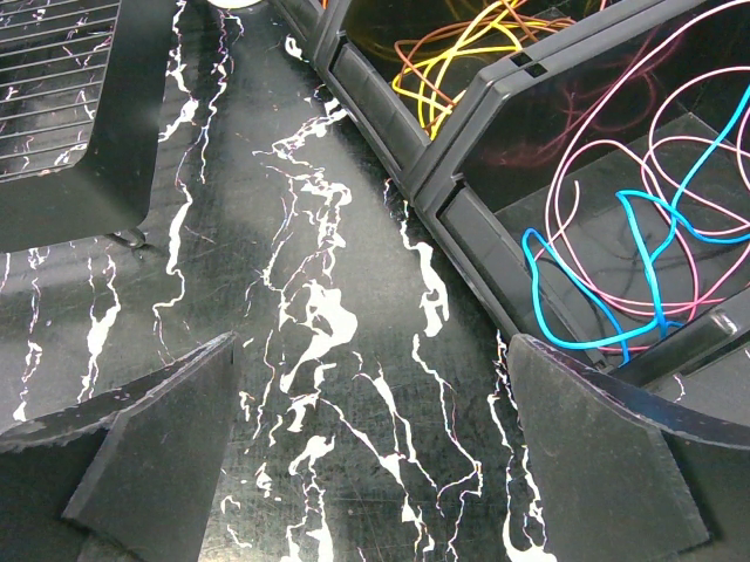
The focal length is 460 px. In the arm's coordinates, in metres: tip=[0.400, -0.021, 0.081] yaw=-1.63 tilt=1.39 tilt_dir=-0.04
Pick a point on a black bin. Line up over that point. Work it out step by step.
Black bin: at (466, 221)
Where the gripper would land: (395, 402)
Gap right in the image ≈ 0.037 m
Gap up in the image ≈ 0.064 m
Image right, in the arm's axes = (cos(yaw), sin(yaw)) = (cos(-1.63), sin(-1.63)) = (-0.059, -0.998)
Image up, in the arm's axes = (-sin(yaw), cos(yaw)) = (0.998, -0.059)
Move = gap right × image right + gap up × image up = 0.037 × (-0.059, -0.998) + 0.064 × (0.998, -0.059) = (0.062, -0.041) m
Target = tip + move = (0.400, -0.021) + (0.062, -0.041) = (0.462, -0.062) m
Distance to move = √(0.062² + (-0.041)²) = 0.074 m
Lined up to begin with (within 0.02 m)? 0.074 ≥ 0.02, so no
